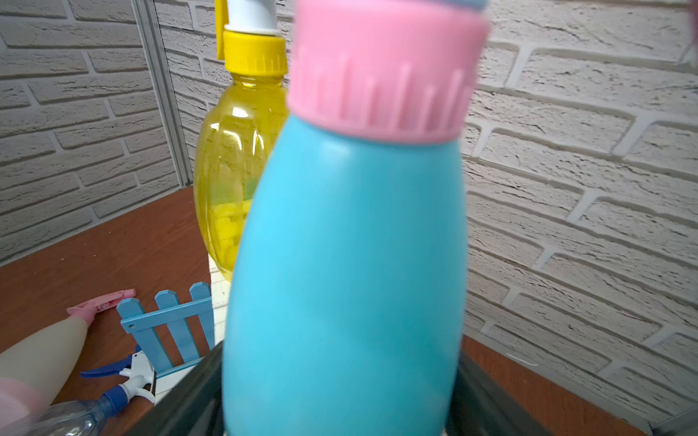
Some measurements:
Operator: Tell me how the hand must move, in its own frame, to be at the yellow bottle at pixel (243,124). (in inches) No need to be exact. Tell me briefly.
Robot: 2 in to the left, 3 in up and 3 in forward.
